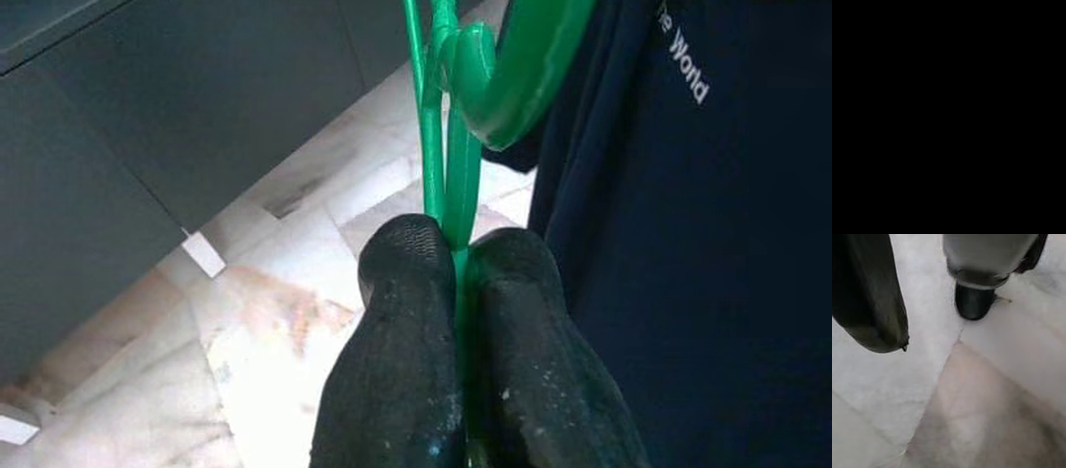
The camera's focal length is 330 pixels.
[request] How far off is the surface at (x=1024, y=307) from the surface at (x=885, y=433), in cm?
[reply] about 33.4 cm
[request] please estimate depth for the marble floor at (x=994, y=443)
(in cm)
[reply] about 58.7 cm
[request] Say the depth of the surface at (x=915, y=374). (in cm)
[reply] about 60.2 cm
[request] How far into the scene is the surface at (x=1024, y=307), counting from the camera, in cm?
[reply] about 59.1 cm
